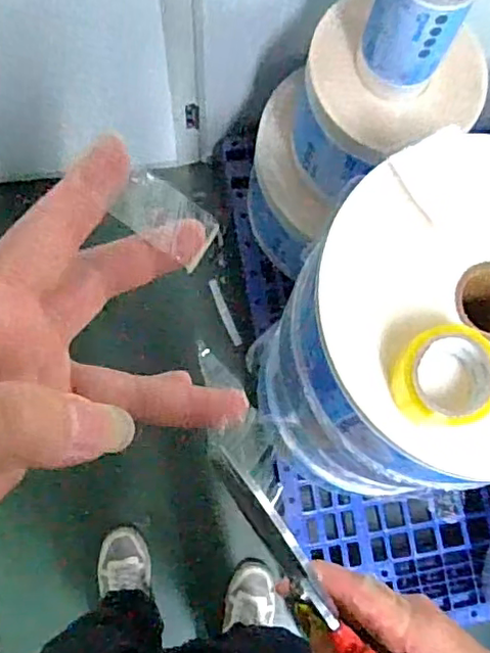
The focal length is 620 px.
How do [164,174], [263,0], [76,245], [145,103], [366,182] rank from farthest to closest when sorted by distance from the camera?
[164,174], [145,103], [263,0], [366,182], [76,245]

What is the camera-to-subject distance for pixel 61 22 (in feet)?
3.727

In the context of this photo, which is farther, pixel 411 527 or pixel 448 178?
pixel 411 527

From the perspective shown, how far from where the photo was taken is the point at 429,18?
794 mm

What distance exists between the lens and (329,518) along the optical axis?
3.923ft

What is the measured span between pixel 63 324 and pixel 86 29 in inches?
41.72

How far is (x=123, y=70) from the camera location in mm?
1216

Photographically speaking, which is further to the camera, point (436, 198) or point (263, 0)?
point (263, 0)

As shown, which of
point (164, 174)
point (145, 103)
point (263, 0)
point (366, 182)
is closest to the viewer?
point (366, 182)

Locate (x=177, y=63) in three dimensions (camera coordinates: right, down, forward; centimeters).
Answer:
(-11.7, -46.0, 120.1)

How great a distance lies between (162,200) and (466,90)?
86.5 cm

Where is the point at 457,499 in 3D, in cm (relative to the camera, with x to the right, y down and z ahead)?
(43.8, 35.8, 120.1)

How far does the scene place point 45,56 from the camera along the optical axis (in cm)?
118.9

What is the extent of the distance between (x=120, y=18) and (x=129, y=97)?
0.545ft

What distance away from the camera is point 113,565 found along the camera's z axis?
1214 millimetres

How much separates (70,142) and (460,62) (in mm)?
760

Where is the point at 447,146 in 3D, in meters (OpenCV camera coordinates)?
(0.233, -0.200, 0.728)

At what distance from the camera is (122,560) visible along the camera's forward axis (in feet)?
3.972

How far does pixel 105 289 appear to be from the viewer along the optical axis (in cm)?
24.4

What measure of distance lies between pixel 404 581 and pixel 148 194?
1125mm

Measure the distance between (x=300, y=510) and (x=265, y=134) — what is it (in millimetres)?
713

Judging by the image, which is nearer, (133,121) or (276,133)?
(276,133)

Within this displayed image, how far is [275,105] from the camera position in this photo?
114.4 cm
